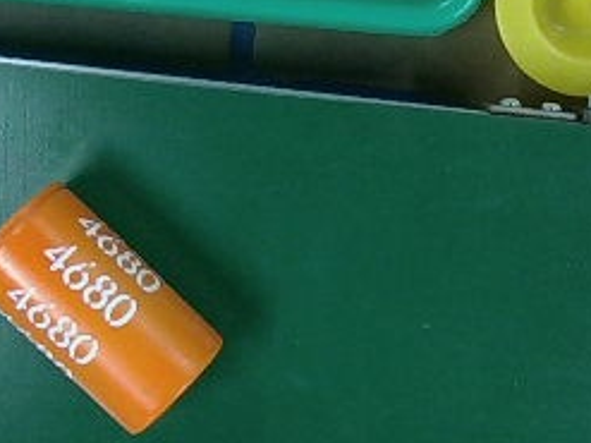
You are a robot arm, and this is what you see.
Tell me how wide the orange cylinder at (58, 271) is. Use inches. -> 1.8in
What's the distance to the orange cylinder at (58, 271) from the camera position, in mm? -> 382mm
